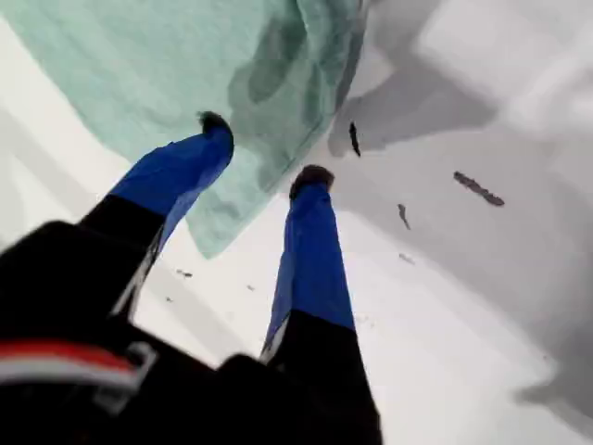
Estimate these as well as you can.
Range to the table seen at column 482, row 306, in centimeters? 18.5 cm or so.
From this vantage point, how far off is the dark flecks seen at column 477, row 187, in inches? 6.3 in.
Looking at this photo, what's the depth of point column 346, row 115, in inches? Around 6.8 in.
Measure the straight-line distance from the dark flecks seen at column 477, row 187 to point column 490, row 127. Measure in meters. Just about 0.022 m.
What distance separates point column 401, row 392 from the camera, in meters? Estimated at 0.238 m.
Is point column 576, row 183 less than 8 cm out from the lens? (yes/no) no
